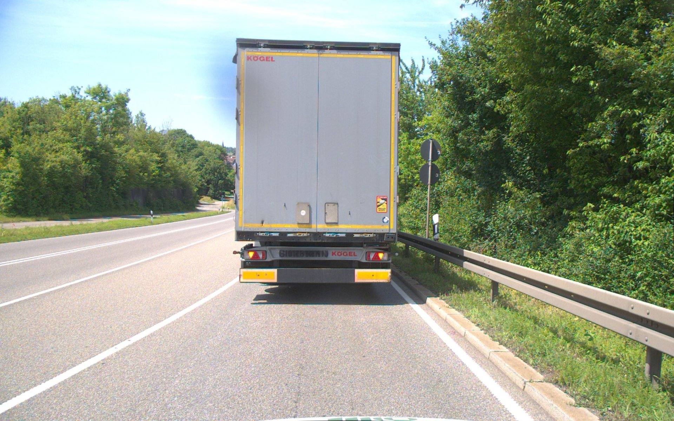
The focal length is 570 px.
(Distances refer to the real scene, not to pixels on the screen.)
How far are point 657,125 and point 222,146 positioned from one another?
6786 millimetres

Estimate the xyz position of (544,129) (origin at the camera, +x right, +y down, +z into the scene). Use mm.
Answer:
(4829, -1771, 13545)

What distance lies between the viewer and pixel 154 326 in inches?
284

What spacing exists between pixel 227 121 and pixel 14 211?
38.9 meters

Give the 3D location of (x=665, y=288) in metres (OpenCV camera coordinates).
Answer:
(4.56, 1.09, 8.01)

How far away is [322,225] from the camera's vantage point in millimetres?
8772

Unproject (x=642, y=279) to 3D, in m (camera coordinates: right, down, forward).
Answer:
(4.51, 1.03, 8.53)

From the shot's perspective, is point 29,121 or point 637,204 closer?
point 637,204

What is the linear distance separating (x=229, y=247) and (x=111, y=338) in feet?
46.3

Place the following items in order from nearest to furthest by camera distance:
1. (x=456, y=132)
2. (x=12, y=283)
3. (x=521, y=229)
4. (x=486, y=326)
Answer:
(x=486, y=326) < (x=12, y=283) < (x=521, y=229) < (x=456, y=132)

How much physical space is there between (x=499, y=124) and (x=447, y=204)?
625 centimetres

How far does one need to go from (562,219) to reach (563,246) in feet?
10.2

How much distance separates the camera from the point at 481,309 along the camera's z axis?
779cm

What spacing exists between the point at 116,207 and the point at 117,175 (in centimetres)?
525

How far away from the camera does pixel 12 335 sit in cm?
657

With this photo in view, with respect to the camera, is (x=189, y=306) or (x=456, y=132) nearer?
(x=189, y=306)

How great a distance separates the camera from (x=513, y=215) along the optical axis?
1486cm

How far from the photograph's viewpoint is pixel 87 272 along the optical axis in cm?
1264

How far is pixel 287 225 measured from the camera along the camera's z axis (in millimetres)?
8750

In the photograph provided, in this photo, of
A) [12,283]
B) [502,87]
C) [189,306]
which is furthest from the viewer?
[502,87]

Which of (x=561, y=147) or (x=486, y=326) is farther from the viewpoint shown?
(x=561, y=147)

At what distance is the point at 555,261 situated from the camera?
12.6 meters

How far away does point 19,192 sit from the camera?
40.8 metres
